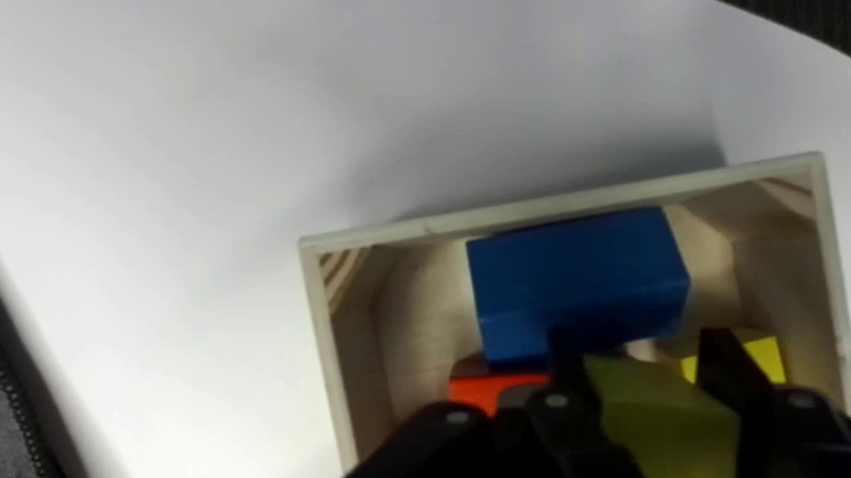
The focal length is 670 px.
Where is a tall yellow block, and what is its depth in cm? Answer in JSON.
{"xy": [674, 434], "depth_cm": 13.7}
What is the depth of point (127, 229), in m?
0.22
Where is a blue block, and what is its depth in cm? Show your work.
Pixel: (576, 274)
Opposite edges: (474, 309), (686, 270)
Size in pixels = √((686 - 474)² + (309 - 270)²) = 216 px
Physical size ≈ 6.0 cm
Depth = focal length × physical size / size in pixels = 670 × 6.0 / 216 = 18.6 cm
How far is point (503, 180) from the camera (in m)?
0.23
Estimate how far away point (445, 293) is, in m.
0.22
